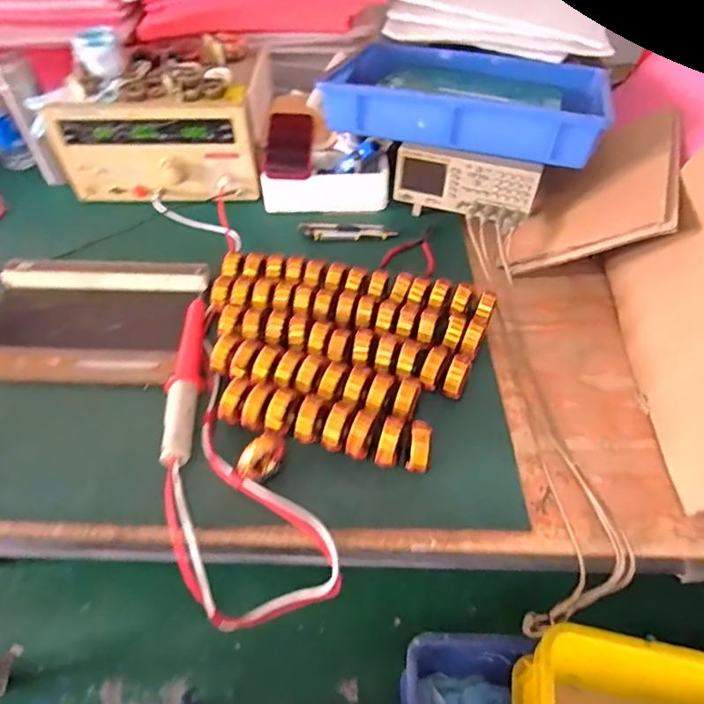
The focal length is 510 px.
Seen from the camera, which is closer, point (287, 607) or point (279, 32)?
point (287, 607)

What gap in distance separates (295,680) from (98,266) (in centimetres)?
86.8

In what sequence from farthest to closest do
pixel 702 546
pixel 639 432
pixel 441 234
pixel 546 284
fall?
pixel 441 234 > pixel 546 284 > pixel 639 432 > pixel 702 546

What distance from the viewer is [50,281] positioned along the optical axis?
2.382ft

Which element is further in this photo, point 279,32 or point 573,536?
point 279,32

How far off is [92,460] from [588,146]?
29.42 inches

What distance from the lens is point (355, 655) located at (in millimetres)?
1048

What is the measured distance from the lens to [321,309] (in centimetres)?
66.7

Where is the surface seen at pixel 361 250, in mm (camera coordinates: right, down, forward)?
(15, -161, 815)

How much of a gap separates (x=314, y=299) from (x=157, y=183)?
1.311 ft

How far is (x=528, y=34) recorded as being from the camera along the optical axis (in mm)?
873

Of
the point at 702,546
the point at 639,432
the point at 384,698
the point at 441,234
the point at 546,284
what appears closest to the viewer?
the point at 702,546

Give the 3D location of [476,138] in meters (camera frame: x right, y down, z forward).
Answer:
(0.178, -0.305, 0.728)

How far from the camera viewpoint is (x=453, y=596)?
3.584ft

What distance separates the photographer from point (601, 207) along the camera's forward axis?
712mm

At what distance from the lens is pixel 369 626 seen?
3.570ft

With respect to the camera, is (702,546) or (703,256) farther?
(703,256)

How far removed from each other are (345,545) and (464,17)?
0.880 meters

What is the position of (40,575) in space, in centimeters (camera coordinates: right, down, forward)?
(-69.3, 49.7, 113.7)

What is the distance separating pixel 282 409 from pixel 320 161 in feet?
1.649

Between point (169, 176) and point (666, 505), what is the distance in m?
0.838

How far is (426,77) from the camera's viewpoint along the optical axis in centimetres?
86.5

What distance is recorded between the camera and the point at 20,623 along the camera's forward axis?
1.098m
